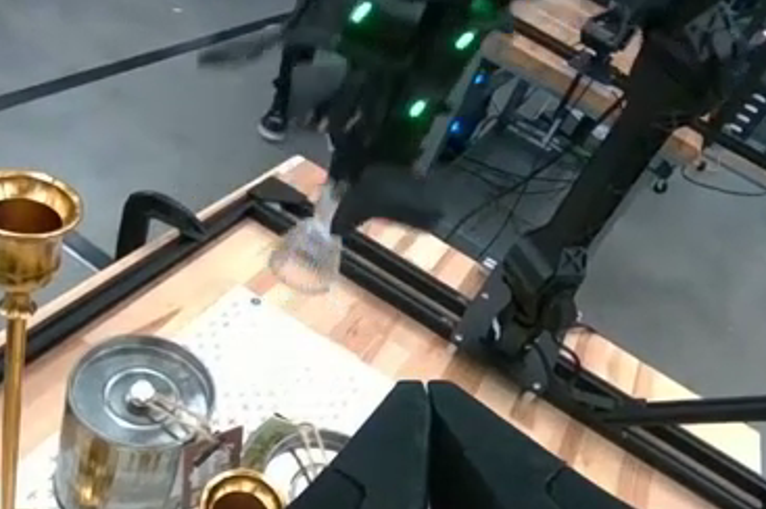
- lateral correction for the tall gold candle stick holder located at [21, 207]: left
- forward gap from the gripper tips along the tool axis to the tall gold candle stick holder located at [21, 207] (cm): 11.2
